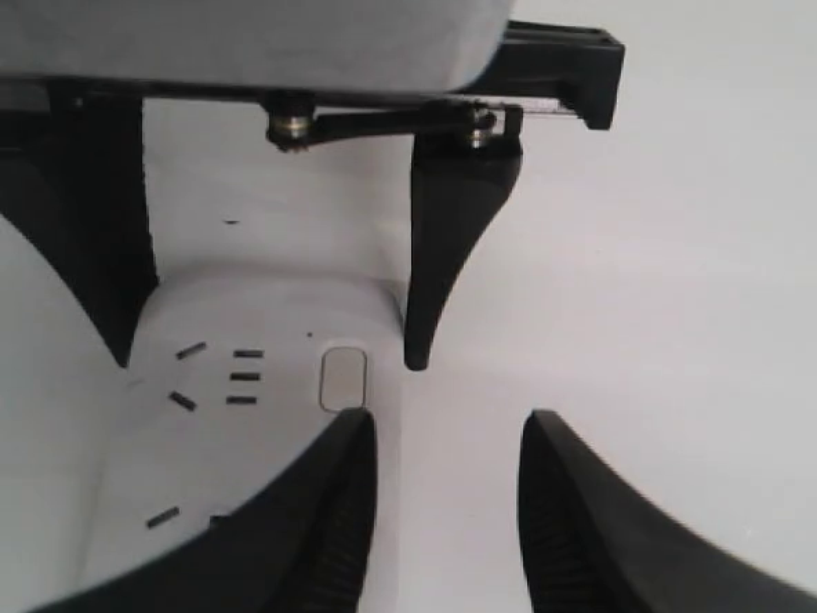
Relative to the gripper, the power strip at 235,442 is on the left.
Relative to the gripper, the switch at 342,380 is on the left.
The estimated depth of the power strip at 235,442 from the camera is 171 mm.
